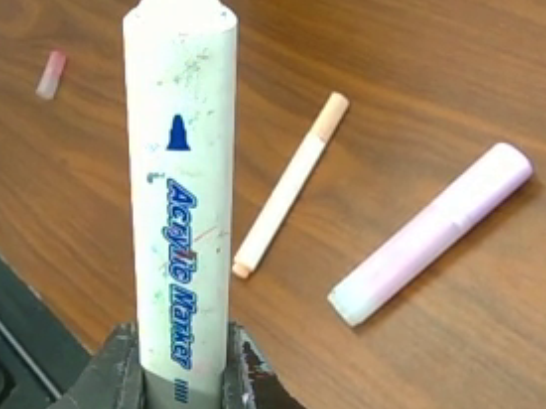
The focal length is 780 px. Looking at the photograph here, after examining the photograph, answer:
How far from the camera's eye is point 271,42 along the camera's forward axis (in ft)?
1.721

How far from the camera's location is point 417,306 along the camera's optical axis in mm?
394

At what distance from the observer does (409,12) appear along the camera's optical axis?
486 mm

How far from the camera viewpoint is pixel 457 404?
362 millimetres

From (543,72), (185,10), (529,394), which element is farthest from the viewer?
(543,72)

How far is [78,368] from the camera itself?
18.39 inches

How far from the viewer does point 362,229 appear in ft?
1.402

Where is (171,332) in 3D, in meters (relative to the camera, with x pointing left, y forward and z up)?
(0.015, 0.110, -0.018)

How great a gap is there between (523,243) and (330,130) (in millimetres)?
131

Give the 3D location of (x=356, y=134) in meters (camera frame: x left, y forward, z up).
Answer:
(-0.047, 0.460, 0.040)

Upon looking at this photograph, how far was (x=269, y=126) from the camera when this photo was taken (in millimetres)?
491

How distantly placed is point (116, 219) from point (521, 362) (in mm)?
270

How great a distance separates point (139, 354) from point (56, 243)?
424 millimetres

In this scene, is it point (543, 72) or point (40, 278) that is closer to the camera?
point (543, 72)

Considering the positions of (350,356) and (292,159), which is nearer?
(350,356)

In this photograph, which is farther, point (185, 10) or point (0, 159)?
point (0, 159)

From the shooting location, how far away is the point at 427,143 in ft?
1.430

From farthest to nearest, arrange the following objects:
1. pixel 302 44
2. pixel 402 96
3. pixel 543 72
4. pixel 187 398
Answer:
pixel 302 44 > pixel 402 96 > pixel 543 72 > pixel 187 398

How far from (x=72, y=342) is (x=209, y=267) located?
1.305ft

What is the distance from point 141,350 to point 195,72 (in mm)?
47

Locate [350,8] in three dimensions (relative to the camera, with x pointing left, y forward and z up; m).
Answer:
(-0.048, 0.507, 0.123)

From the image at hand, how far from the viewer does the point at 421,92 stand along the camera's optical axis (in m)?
0.454

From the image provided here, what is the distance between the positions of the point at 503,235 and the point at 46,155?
1.103ft
